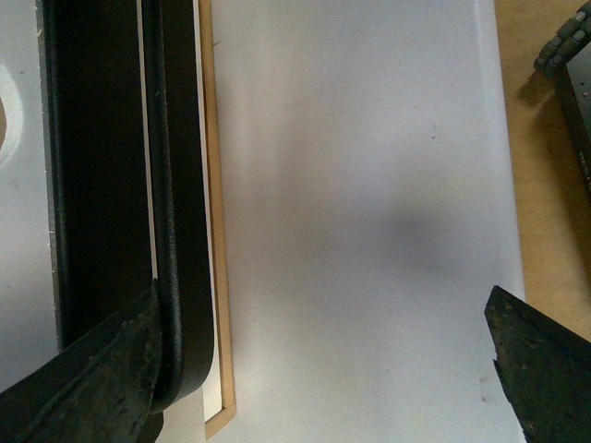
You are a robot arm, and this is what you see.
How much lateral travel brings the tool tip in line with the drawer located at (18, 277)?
That's 82 millimeters left.

